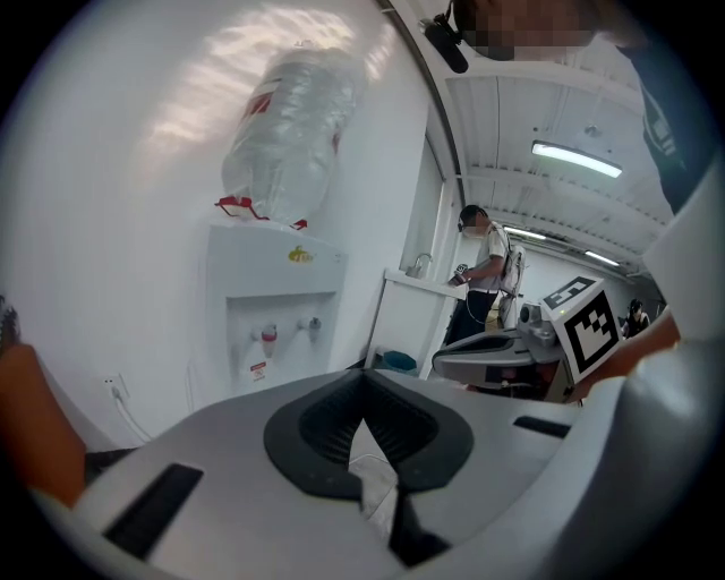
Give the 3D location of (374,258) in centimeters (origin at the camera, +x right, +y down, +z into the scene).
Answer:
(8.1, -17.3, 103.2)

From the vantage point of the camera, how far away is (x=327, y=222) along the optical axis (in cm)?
67.6

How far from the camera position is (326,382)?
0.294 feet

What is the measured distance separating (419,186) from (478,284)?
1.31 m

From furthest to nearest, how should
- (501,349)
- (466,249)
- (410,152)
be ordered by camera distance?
(466,249)
(410,152)
(501,349)

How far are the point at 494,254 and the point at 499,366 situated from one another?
1.35 m

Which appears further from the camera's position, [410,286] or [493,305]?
[493,305]

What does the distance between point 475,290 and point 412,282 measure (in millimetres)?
675

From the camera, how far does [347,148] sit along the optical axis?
63.2 centimetres

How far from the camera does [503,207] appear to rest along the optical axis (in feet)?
10.51

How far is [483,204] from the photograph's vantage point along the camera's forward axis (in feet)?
11.26

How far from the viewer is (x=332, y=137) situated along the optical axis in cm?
30.4

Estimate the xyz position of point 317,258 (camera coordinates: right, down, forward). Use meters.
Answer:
(-0.083, -0.055, 0.321)

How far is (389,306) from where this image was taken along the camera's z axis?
3.852 feet

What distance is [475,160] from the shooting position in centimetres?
213.2

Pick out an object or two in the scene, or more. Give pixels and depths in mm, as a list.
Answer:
- little label (258, 372): 298 mm

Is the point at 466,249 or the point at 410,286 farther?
the point at 466,249

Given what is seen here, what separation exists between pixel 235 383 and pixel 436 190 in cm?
309.2
